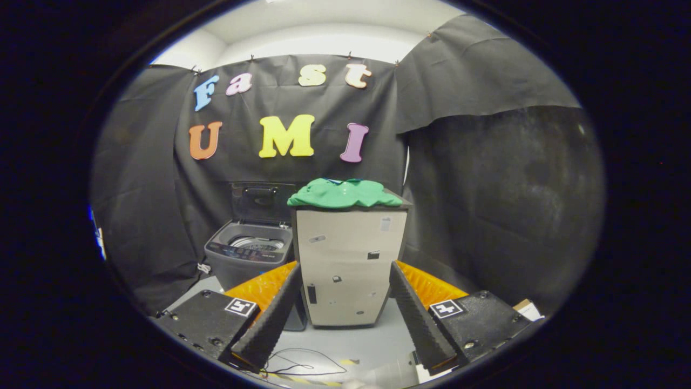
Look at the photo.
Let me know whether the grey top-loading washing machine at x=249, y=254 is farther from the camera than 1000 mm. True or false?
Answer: False
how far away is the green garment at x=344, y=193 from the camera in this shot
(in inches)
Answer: 23
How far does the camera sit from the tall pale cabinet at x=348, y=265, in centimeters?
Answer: 61
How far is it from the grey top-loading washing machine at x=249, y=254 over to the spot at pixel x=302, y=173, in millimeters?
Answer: 701
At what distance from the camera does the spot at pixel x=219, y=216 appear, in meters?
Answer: 1.08
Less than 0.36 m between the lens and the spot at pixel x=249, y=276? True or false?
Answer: False
